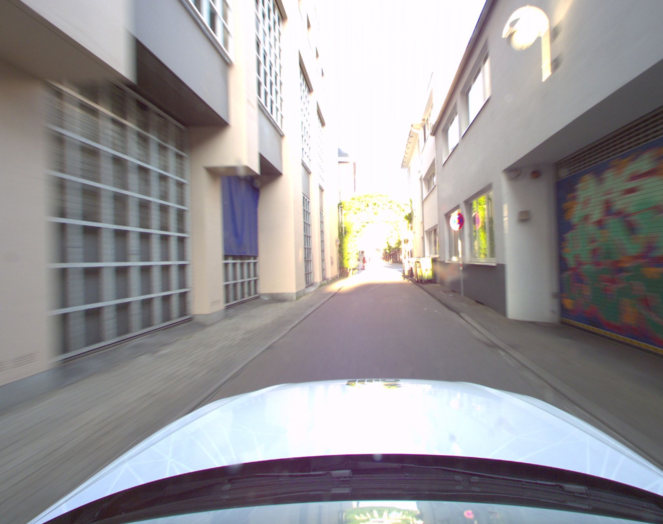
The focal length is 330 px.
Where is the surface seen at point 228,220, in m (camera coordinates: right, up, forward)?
(-2.88, 1.20, 9.86)

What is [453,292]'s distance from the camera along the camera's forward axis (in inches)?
475

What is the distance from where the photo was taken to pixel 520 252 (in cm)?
689

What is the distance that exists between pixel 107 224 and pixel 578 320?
839 cm

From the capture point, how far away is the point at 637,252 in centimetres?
430

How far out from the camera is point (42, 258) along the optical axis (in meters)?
4.23

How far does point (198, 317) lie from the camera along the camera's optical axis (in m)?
7.69

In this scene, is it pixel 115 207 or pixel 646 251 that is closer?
pixel 646 251

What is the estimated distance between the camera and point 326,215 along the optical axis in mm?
21732

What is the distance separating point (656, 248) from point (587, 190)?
1753 mm

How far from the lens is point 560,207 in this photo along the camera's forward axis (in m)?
6.25

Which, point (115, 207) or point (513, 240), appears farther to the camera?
point (513, 240)

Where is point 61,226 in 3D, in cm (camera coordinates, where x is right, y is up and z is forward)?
(-339, 45, 460)

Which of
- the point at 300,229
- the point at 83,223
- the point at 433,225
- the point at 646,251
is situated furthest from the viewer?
the point at 433,225

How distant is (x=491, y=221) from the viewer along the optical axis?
848cm

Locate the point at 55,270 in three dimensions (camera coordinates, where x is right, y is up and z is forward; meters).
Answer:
(-3.27, -0.09, 4.37)

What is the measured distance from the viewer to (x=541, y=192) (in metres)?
6.53

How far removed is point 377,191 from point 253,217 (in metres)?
17.5

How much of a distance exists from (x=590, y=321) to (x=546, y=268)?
1.41 metres

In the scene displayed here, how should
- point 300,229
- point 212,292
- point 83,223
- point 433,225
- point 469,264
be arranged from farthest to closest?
point 433,225 → point 300,229 → point 469,264 → point 212,292 → point 83,223

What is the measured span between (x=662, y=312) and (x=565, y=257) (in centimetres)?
234

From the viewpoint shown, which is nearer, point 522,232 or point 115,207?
point 115,207

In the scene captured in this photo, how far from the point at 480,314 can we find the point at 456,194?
526cm
